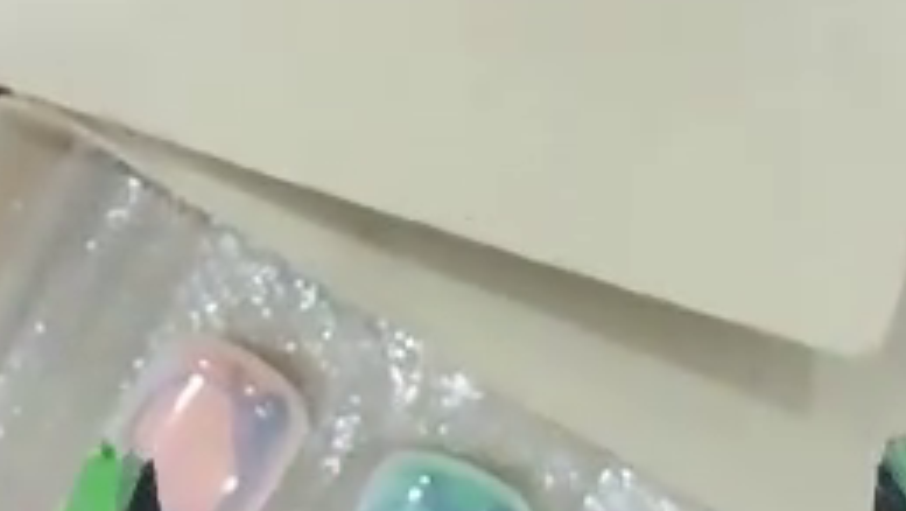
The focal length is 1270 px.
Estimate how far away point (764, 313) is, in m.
0.35
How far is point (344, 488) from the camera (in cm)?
44.9
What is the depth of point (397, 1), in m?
0.38
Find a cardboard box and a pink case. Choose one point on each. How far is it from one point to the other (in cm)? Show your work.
Cardboard box: at (599, 12), depth: about 37.1 cm
Pink case: at (222, 425), depth: about 45.6 cm
Offset in the image plane: about 19.4 cm
Depth offset = 45.6 - 37.1 = 8.5 cm
Total distance = sqrt(offset in the image plane^2 + depth offset^2) = sqrt(19.4^2 + 8.5^2) = 21.2 cm
